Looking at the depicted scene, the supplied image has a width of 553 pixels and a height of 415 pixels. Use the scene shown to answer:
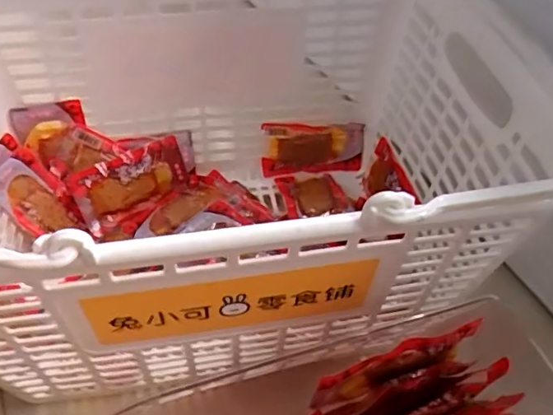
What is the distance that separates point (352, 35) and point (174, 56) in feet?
0.552

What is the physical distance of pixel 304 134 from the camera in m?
0.564

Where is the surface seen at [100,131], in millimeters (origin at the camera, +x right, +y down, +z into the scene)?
(-176, -76, 529)

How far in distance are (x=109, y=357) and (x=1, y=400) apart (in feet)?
0.447

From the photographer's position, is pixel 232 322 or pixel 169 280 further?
pixel 232 322

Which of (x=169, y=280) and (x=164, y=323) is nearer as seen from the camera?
(x=169, y=280)

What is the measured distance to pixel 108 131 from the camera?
532 mm

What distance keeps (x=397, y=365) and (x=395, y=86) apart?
0.931 ft

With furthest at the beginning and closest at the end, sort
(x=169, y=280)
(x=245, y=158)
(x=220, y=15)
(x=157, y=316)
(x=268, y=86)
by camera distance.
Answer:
(x=245, y=158) > (x=268, y=86) > (x=220, y=15) > (x=157, y=316) > (x=169, y=280)

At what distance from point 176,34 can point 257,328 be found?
0.887 feet

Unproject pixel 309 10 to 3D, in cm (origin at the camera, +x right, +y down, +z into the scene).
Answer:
(3.0, -17.8, 47.8)

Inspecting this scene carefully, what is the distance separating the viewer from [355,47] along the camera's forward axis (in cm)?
51.2

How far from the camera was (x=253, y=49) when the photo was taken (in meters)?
0.496

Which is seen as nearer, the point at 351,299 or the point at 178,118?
the point at 351,299

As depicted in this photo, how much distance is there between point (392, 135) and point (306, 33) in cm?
12.7

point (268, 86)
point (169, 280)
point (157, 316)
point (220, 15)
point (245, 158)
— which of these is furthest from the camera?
point (245, 158)

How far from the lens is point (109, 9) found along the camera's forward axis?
446 mm

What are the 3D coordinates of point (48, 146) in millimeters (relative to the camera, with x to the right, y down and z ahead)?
(-224, -60, 518)

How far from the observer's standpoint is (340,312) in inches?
14.30

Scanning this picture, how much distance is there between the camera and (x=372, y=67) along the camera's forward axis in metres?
0.517

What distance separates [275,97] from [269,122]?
0.030 metres

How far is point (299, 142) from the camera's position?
1.865 feet

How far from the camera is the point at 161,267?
28.0cm
